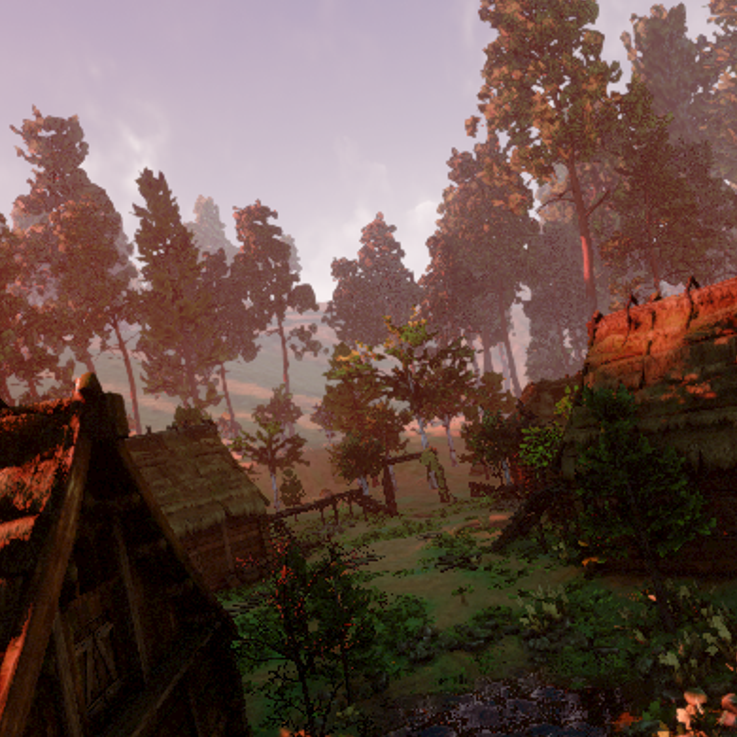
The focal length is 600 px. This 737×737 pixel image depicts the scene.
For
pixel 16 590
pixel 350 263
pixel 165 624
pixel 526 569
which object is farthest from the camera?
pixel 350 263

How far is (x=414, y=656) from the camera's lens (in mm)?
16226

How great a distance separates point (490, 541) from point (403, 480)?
32.4 metres

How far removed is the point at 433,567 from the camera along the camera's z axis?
22.9 meters

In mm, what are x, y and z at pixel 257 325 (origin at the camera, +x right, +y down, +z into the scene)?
(-13319, -4828, 72160)

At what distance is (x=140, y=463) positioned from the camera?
92.4ft

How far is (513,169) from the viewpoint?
7105cm

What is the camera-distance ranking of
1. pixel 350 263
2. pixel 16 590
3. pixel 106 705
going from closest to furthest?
pixel 16 590
pixel 106 705
pixel 350 263

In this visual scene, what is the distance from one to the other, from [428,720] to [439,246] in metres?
67.7

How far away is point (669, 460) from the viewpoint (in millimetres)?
14939

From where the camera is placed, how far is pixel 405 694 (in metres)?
15.1

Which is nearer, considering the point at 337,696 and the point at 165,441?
the point at 337,696

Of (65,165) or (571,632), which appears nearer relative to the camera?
(571,632)

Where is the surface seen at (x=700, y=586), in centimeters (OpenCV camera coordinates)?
(878, 585, 1601)

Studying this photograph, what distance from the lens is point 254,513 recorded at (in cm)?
2816

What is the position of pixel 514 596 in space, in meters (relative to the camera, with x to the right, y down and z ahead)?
(4.59, 7.24, 18.79)

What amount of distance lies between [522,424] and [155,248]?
4915 cm

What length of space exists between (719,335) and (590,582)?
26.6 ft

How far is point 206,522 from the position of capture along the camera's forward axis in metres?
26.6

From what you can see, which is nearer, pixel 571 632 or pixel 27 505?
pixel 27 505

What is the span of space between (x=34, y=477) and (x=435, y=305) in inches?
2745

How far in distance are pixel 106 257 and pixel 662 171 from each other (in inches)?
2306

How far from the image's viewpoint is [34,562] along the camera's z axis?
19.1ft
